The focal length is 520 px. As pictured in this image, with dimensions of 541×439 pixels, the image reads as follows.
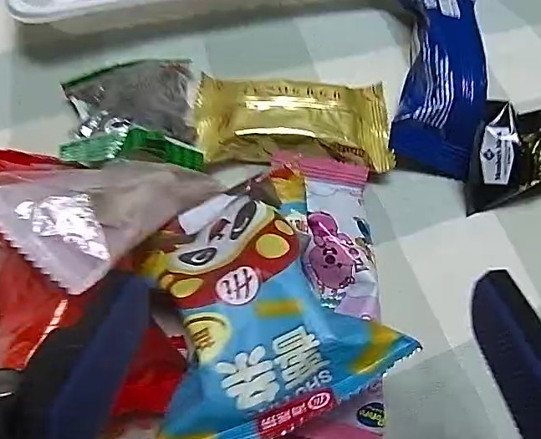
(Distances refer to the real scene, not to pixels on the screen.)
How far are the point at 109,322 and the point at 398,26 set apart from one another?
0.260 m

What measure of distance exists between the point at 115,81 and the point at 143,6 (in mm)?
57

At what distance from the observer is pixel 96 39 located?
0.263 m

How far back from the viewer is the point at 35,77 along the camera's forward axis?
0.246 m

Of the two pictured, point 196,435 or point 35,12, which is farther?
point 35,12

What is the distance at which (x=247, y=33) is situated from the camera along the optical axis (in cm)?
27.4

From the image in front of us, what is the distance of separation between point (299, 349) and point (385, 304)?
79 mm

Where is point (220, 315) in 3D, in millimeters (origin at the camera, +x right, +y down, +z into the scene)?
(-14, 27, 141)

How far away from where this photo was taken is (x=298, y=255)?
0.149 m

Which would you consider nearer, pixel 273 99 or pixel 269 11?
pixel 273 99

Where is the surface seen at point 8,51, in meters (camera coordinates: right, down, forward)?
(-0.149, -0.089, 0.253)

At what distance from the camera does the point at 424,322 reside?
0.202 meters

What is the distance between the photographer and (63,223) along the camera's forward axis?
141 mm

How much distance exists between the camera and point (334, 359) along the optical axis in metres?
0.137

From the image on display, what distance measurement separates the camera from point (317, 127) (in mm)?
223

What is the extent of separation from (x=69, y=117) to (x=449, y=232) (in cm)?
18.7

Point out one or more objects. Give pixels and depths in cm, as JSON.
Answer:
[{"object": "green-edged silver packet", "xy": [131, 107], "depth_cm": 20.6}, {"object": "red bag", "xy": [30, 283], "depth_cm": 14.5}, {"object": "blue cartoon packet", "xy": [273, 359], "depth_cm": 13.6}, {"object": "gold packet", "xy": [290, 124], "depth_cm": 22.3}, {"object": "pink packet", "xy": [337, 250], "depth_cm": 17.6}]

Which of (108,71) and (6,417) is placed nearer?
(6,417)
